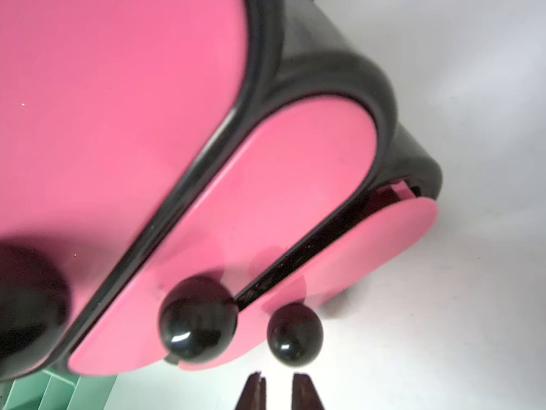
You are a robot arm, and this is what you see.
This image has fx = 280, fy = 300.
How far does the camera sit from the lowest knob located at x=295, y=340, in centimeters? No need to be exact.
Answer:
13
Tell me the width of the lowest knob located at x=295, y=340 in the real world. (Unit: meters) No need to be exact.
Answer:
0.03
